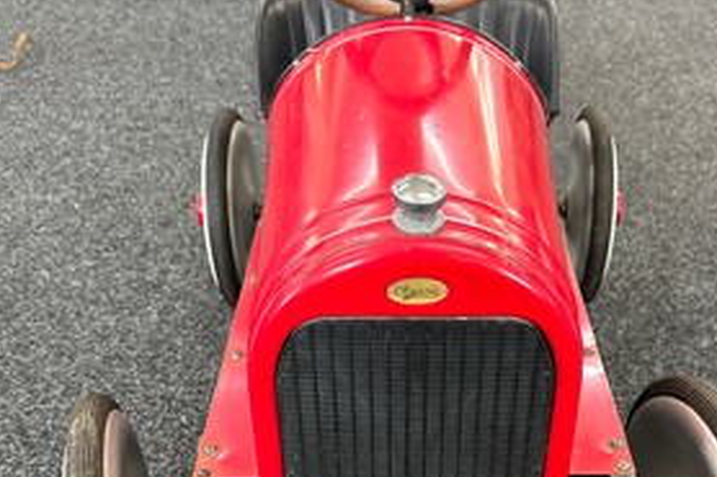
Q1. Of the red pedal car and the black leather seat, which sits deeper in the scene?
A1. black leather seat

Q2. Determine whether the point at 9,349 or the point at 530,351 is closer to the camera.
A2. point at 530,351

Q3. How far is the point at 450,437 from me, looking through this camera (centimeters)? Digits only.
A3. 94.8

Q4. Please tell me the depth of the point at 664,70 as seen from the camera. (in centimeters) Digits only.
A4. 199.5

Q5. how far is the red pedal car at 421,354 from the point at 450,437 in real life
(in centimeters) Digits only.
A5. 6.9

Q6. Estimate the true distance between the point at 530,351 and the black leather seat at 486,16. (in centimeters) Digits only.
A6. 47.9

